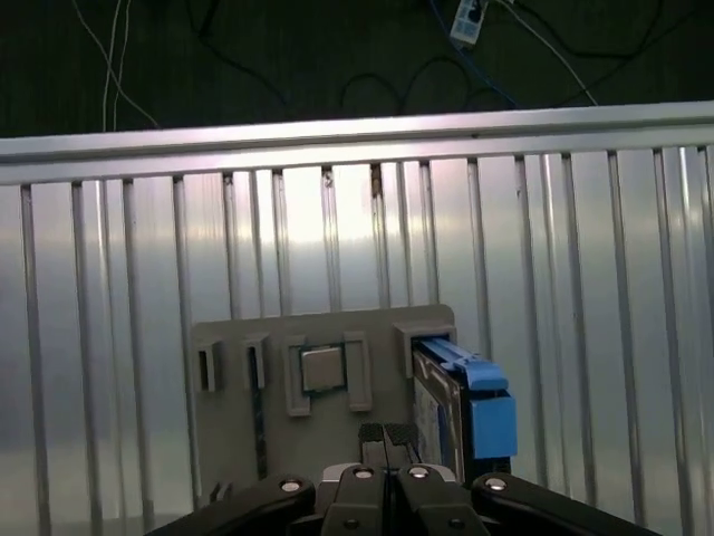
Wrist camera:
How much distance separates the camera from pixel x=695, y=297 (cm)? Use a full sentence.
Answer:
The range from the camera to pixel x=695, y=297 is 37.0 centimetres.
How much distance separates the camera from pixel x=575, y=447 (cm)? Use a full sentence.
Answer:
The range from the camera to pixel x=575, y=447 is 36.2 centimetres.
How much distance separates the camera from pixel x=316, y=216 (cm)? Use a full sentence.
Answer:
The range from the camera to pixel x=316, y=216 is 35.9 centimetres.
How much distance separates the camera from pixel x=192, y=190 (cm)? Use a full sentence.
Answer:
The range from the camera to pixel x=192, y=190 is 35.5 centimetres.
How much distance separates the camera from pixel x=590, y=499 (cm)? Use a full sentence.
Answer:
The range from the camera to pixel x=590, y=499 is 36.1 centimetres.
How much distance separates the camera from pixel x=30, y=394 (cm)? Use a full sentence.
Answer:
The range from the camera to pixel x=30, y=394 is 34.6 centimetres.
